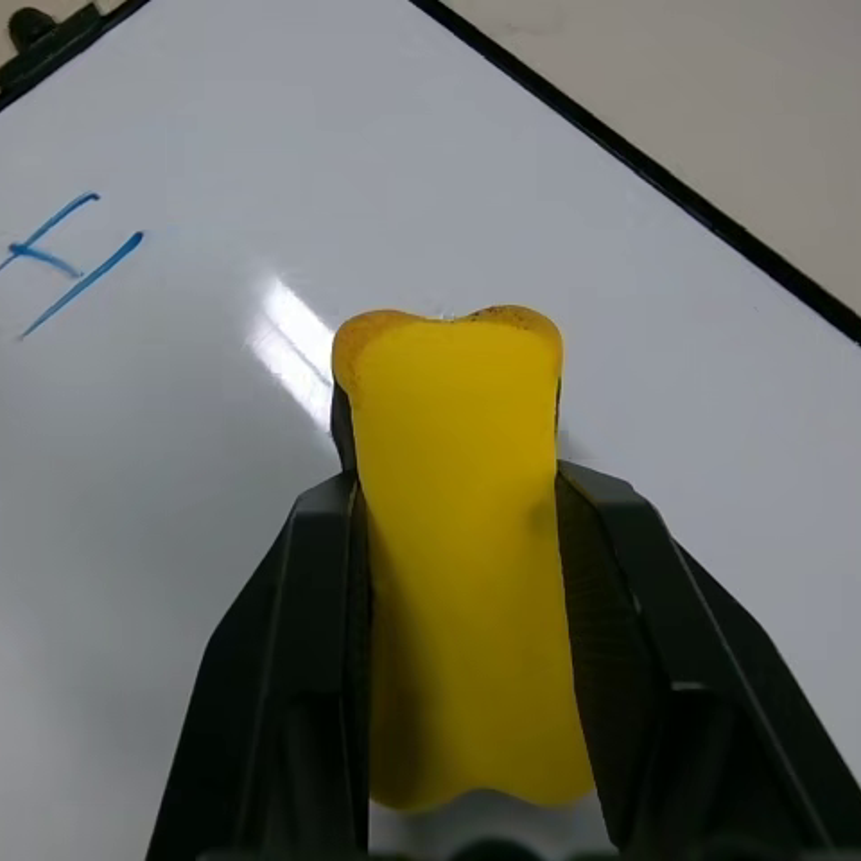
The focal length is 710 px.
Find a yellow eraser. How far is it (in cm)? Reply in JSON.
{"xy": [451, 395], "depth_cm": 9.8}
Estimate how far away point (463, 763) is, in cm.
8.7
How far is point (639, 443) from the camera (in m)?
0.13
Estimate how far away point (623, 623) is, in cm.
6.9
